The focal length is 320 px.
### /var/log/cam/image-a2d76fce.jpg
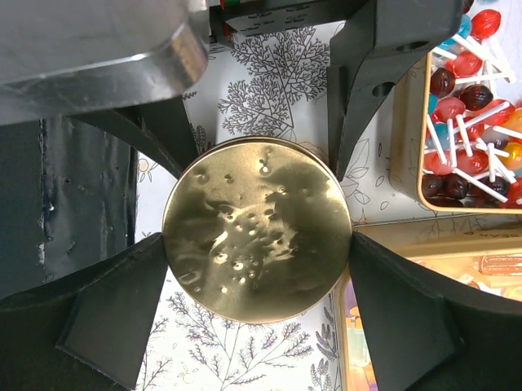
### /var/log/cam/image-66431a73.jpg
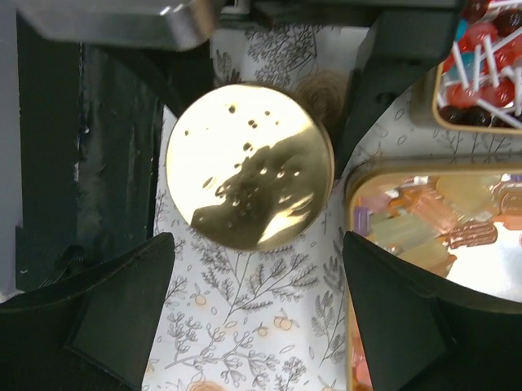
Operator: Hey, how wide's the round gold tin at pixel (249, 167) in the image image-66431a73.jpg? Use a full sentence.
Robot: The real-world width of the round gold tin at pixel (249, 167) in the image image-66431a73.jpg is close to 7.9 centimeters.
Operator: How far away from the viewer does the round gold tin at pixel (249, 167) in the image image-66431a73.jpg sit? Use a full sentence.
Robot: The scene depth at the round gold tin at pixel (249, 167) in the image image-66431a73.jpg is 15.1 centimeters.
